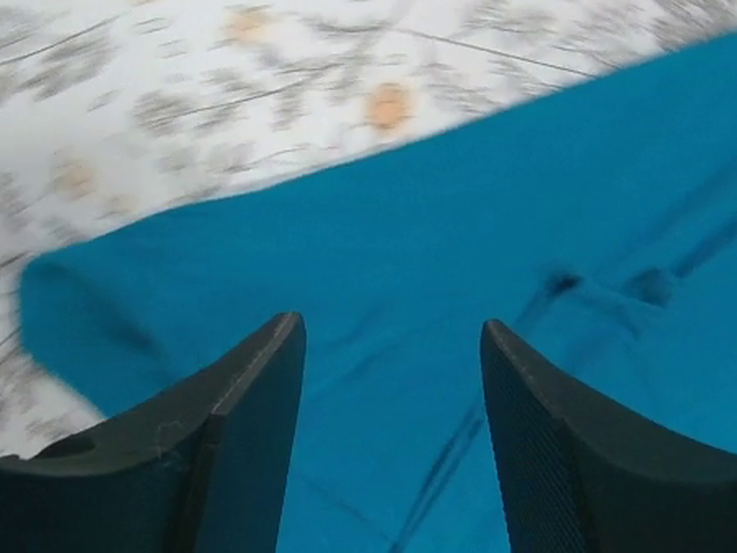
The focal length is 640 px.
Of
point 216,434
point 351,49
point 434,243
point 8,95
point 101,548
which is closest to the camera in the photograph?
point 101,548

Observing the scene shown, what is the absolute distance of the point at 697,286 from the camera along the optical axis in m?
0.338

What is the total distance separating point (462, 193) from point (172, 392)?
8.33 inches

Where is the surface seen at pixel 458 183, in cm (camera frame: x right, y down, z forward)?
(4.1, -4.2, 28.9)

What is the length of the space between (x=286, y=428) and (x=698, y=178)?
0.284 metres

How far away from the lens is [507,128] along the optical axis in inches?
11.49

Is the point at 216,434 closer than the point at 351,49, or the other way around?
the point at 216,434

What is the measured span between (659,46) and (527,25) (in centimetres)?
7.6

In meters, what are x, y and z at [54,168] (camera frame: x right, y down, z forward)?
(-0.118, -0.041, 0.242)

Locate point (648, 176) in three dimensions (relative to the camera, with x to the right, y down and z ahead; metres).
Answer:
(0.142, -0.050, 0.317)

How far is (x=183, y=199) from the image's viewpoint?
257mm

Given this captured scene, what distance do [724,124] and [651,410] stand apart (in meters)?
0.156

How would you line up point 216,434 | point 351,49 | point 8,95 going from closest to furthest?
point 216,434
point 8,95
point 351,49

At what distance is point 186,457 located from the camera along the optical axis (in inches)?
2.89

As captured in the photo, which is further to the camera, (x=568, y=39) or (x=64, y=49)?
(x=568, y=39)

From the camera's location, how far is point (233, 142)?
259 mm

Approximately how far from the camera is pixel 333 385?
28.6 centimetres

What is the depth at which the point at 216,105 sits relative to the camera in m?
0.255

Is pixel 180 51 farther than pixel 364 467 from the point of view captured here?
No

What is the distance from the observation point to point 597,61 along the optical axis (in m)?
0.300

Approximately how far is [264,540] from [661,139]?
11.23 inches

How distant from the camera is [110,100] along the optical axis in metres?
0.243
